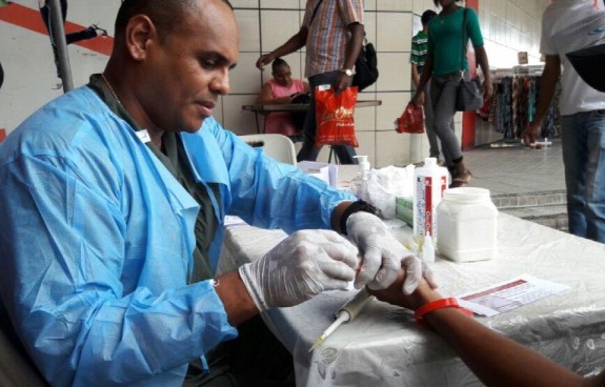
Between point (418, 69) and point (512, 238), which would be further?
point (418, 69)

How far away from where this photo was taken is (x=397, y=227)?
5.23 ft

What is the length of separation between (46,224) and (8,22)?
429 centimetres

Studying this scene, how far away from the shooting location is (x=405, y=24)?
5.70m

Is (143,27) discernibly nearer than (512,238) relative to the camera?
Yes

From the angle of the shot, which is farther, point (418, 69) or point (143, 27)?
point (418, 69)

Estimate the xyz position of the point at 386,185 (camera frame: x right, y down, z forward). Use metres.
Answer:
(0.27, -0.03, 1.74)

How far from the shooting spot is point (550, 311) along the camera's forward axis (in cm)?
96

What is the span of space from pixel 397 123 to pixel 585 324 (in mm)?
4562

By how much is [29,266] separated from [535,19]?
1354 centimetres

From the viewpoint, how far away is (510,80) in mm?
8064

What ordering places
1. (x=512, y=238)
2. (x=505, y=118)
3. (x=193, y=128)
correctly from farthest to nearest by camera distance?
(x=505, y=118)
(x=512, y=238)
(x=193, y=128)

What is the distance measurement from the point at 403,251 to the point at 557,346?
1.10 feet

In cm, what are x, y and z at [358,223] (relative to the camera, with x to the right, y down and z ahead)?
(14, 7, 130)

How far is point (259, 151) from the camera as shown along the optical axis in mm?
1581

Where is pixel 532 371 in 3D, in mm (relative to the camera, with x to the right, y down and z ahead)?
(348, 269, 805)

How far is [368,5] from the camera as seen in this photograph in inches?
218

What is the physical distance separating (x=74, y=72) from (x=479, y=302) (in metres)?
4.53

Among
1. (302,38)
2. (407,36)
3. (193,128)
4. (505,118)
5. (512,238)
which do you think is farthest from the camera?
(505,118)

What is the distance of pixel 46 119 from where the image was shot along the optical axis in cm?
97

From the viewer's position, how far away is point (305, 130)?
12.4 ft

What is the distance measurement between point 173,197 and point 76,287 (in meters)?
0.28

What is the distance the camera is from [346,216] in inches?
55.1
